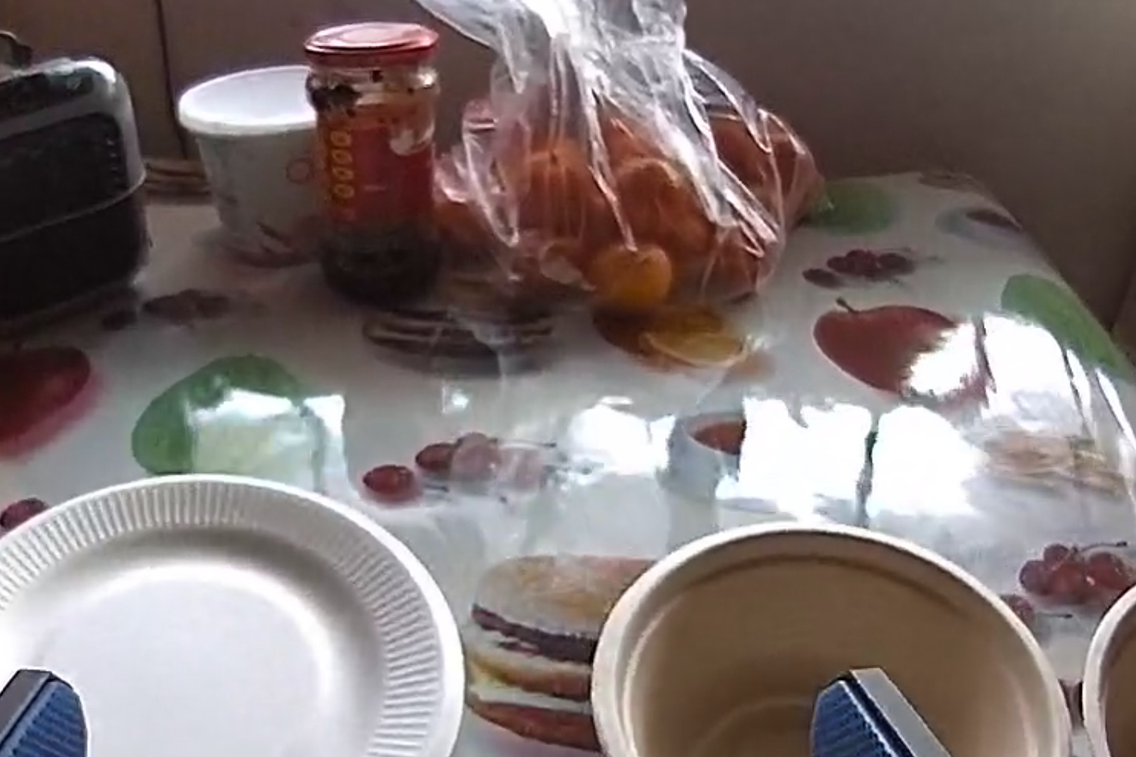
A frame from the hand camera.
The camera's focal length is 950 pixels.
width across the jar @ <371, 74> (millimetres)	55
the beige bowl @ <721, 647> observed depth (millimetres)	259
far object the jar @ <371, 74> vs the white ribbed foam plate @ <261, 655>	jar
